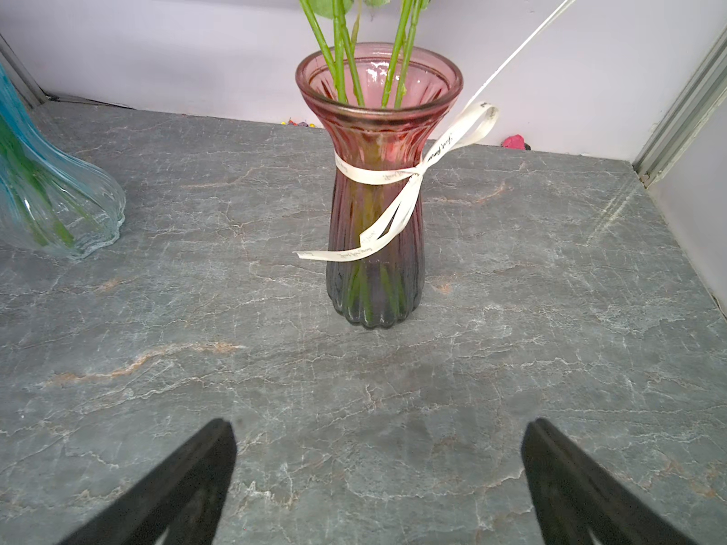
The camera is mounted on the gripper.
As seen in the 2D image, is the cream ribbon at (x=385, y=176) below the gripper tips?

no

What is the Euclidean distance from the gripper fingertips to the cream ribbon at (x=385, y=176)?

14.7 cm

